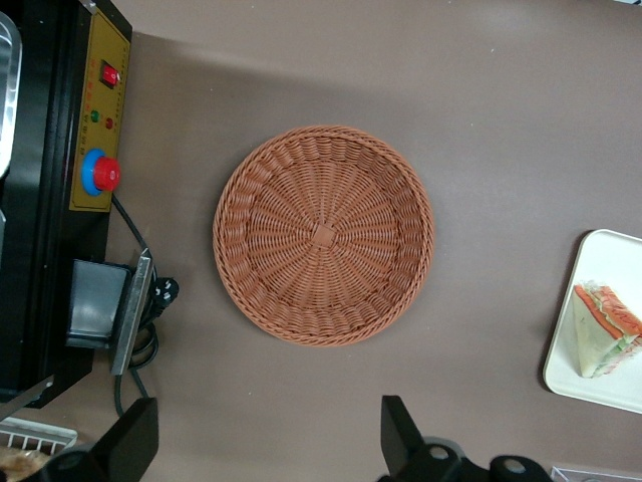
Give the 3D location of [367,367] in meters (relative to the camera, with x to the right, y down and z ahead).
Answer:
(0.066, 0.181, 0.583)

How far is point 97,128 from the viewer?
466 mm

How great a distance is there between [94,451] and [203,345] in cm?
47.0

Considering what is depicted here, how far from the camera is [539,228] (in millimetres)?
591

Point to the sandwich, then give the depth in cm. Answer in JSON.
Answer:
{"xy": [602, 332], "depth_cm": 54.3}

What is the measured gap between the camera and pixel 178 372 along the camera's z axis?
0.562 metres

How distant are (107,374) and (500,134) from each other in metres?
0.672

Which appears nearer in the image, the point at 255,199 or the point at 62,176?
the point at 62,176

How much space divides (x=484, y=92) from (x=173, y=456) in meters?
0.705

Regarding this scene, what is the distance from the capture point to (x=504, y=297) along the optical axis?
0.594 m

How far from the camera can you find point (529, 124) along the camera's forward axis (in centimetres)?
58.0

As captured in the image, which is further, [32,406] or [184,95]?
[184,95]

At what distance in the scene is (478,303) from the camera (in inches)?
23.27

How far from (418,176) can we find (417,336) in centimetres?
24.0

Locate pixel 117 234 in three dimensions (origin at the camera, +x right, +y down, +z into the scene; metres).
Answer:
(-0.289, -0.016, 0.544)

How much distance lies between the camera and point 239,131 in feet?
1.802

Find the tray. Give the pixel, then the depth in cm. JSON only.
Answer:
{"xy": [617, 261], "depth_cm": 60.3}

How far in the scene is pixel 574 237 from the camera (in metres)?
0.596

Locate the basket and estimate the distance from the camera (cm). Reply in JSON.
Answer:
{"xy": [323, 234], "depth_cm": 55.5}

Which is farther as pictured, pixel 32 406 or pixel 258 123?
pixel 258 123
